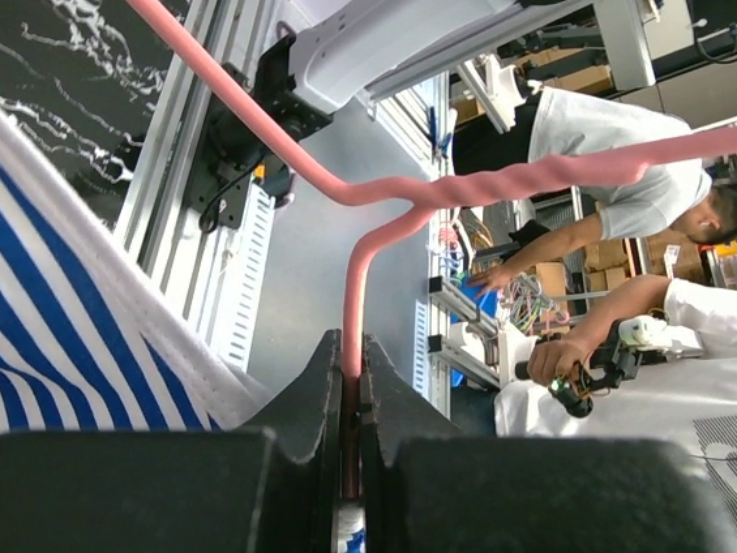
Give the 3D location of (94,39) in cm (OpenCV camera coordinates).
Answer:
(-25.5, -22.1, 46.3)

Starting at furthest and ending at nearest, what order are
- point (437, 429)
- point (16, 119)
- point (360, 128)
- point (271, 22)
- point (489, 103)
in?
point (489, 103) > point (360, 128) > point (271, 22) > point (16, 119) > point (437, 429)

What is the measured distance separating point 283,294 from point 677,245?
12.188ft

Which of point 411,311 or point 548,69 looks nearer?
point 411,311

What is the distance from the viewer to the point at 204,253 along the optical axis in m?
0.52

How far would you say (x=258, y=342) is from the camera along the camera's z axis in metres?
0.56

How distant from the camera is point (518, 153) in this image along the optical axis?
1497 millimetres

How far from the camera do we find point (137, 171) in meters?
0.47

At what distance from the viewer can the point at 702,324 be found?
3.088 ft

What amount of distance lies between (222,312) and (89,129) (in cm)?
20.9

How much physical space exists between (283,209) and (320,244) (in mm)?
76

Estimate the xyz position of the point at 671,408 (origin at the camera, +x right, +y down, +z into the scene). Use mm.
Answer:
(530, 232, 892)

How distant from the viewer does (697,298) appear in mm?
961

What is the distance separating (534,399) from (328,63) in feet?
2.59

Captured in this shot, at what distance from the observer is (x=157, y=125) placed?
502 mm

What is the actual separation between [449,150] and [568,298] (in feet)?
8.92

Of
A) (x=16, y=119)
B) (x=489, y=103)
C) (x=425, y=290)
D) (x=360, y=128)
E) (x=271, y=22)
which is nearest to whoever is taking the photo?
(x=16, y=119)

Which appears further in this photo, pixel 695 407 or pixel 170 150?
pixel 695 407

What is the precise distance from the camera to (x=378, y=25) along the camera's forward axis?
0.39m

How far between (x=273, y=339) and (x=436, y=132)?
68.9cm

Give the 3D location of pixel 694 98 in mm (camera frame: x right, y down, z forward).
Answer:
(2422, -1323, 3761)

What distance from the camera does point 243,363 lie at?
53.1 cm

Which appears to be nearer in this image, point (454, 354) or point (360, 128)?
point (360, 128)
